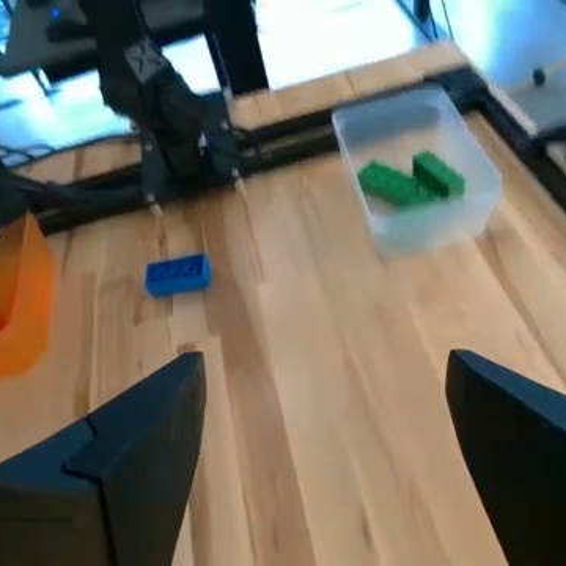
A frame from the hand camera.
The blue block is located 17.4 in from the end effector's fingertips.
